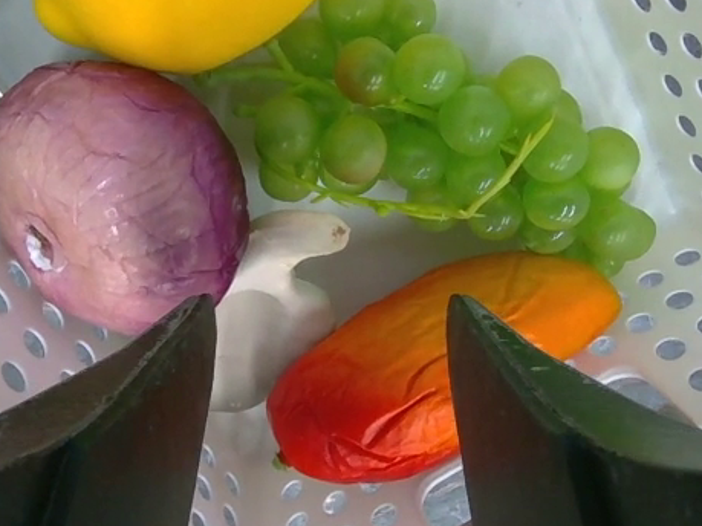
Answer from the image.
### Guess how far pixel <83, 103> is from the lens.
Approximately 14.5 centimeters.

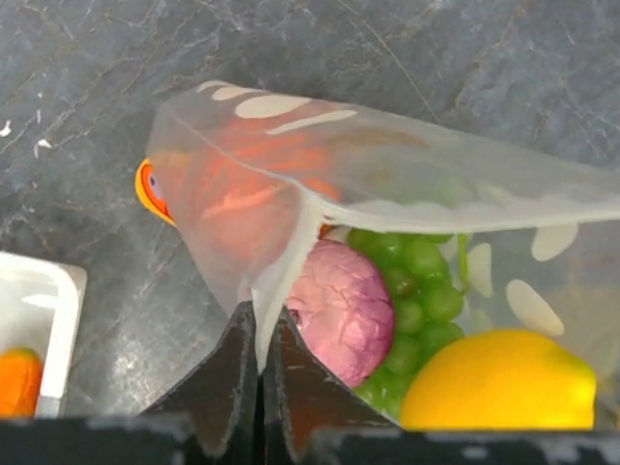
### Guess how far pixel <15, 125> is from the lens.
Approximately 34.5 centimeters.

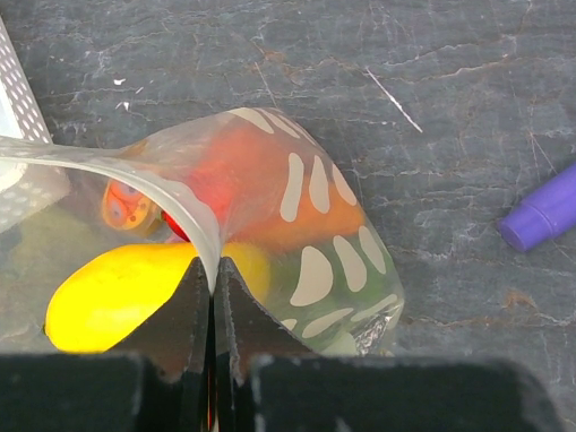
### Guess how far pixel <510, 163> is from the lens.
Approximately 37.3 centimeters.

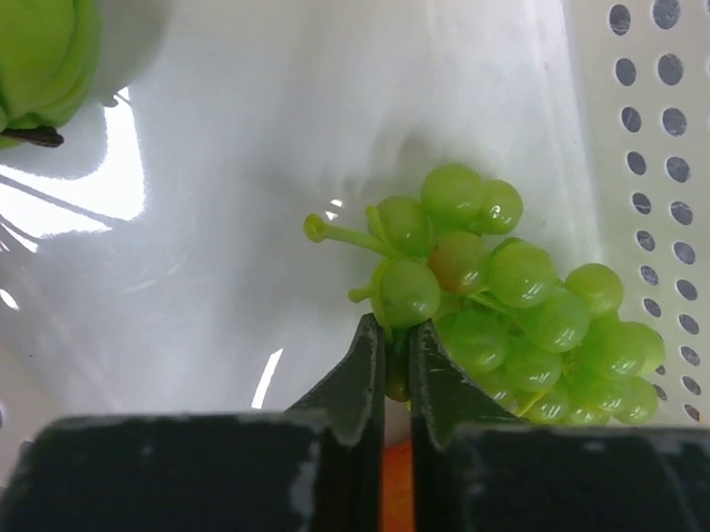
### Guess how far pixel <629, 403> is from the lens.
Approximately 14.5 centimeters.

